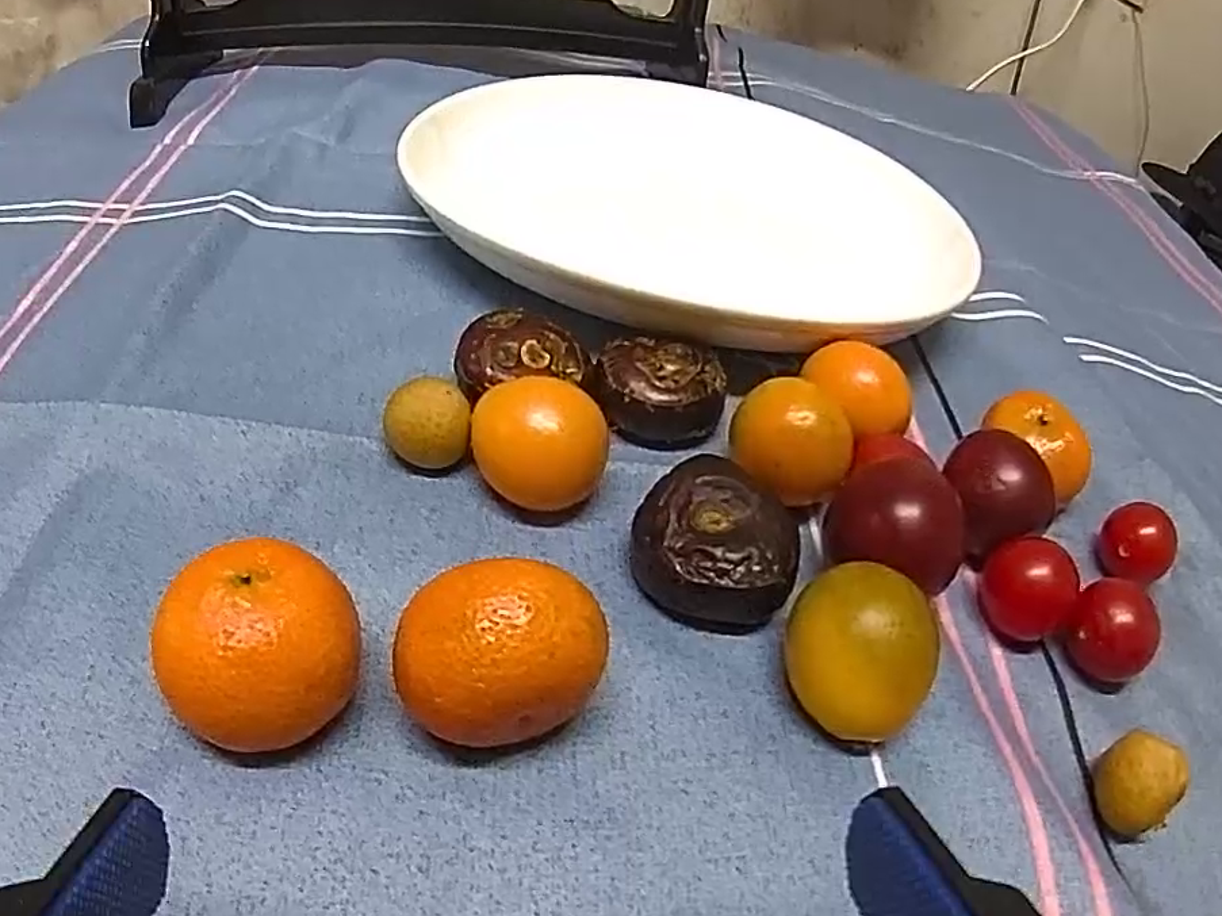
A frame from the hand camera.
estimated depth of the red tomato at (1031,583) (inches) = 7.8
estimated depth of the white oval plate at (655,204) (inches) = 13.9
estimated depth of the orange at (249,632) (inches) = 6.1
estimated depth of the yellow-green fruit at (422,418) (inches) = 8.8
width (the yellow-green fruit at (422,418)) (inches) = 0.9
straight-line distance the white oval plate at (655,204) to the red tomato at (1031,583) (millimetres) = 242
